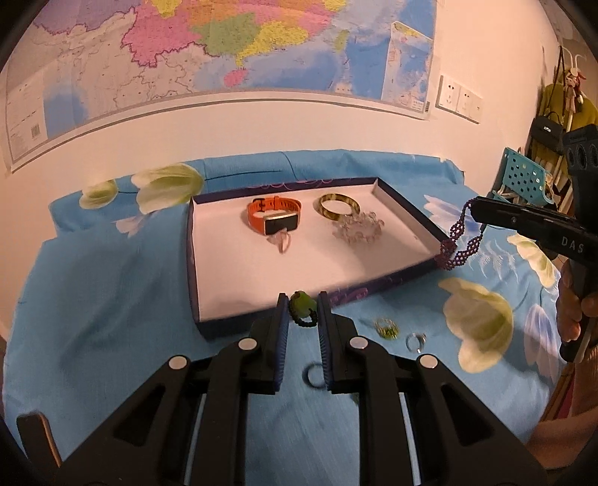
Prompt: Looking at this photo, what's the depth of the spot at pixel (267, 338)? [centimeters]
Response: about 8.5 cm

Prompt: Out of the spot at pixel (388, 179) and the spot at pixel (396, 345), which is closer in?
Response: the spot at pixel (396, 345)

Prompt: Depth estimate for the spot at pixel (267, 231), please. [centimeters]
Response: about 26.3 cm

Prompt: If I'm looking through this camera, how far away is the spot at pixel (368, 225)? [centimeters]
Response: about 29.2 cm

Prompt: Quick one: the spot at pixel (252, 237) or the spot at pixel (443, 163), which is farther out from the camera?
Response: the spot at pixel (443, 163)

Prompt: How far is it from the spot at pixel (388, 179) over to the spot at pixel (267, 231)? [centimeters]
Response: about 32.3 cm

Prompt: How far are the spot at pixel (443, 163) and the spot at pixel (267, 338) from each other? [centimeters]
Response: about 64.5 cm

